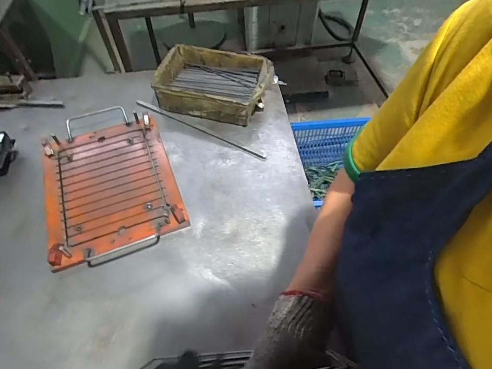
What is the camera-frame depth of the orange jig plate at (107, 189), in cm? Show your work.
Edge pixels: (46, 260), (187, 212)
Real size across the view ~ 30.4 cm
Size in pixels = sqrt((187 - 46)**2 + (260 - 212)**2) = 149 px
Focal length ~ 330 px
Depth = focal length * real size / size in pixels = 330 * 30.4 / 149 = 67.3 cm
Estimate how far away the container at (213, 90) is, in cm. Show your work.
Edge pixels: (154, 72), (264, 93)
Real size across the view ~ 27.1 cm
Size in pixels = sqrt((264 - 154)**2 + (93 - 72)**2) = 112 px
Depth = focal length * real size / size in pixels = 330 * 27.1 / 112 = 79.8 cm
